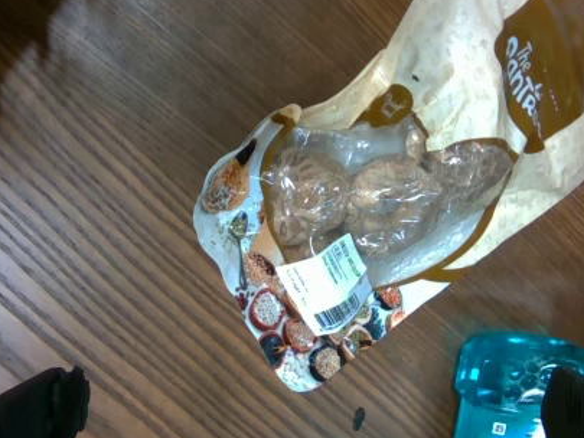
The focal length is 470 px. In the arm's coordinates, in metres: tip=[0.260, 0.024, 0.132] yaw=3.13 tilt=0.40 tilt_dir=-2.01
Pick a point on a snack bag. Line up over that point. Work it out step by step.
Snack bag: at (378, 185)
Going straight down, the gripper lands at: (262, 276)
Gap right in the picture ≈ 0.050 m
Gap up in the picture ≈ 0.043 m
Picture right, in the arm's axes = (cos(yaw), sin(yaw)) = (cos(3.13), sin(3.13)) = (-1.000, 0.012)
Picture up, in the arm's axes = (-sin(yaw), cos(yaw)) = (-0.012, -1.000)
Move = gap right × picture right + gap up × picture up = 0.050 × (-1.000, 0.012) + 0.043 × (-0.012, -1.000) = (-0.051, -0.042) m
Target = tip + move = (0.260, 0.024) + (-0.051, -0.042) = (0.209, -0.018) m
Length of the move = √((-0.051)² + (-0.042)²) = 0.066 m
Lined up to begin with (within 0.02 m)? 0.066 ≥ 0.02, so no
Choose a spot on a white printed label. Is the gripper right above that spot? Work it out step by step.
White printed label: at (325, 280)
Going straight down, the gripper lands at: (262, 276)
Gap right in the picture ≈ 0.028 m
Gap up in the picture ≈ -0.001 m
Picture right, in the arm's axes = (cos(yaw), sin(yaw)) = (cos(3.13), sin(3.13)) = (-1.000, 0.012)
Picture up, in the arm's axes = (-sin(yaw), cos(yaw)) = (-0.012, -1.000)
Move = gap right × picture right + gap up × picture up = 0.028 × (-1.000, 0.012) + (-0.001) × (-0.012, -1.000) = (-0.028, 0.001) m
Target = tip + move = (0.260, 0.024) + (-0.028, 0.001) = (0.232, 0.025) m
Length of the move = √((-0.028)² + 0.001²) = 0.028 m
Lined up (within 0.02 m)? 0.028 ≥ 0.02, so no
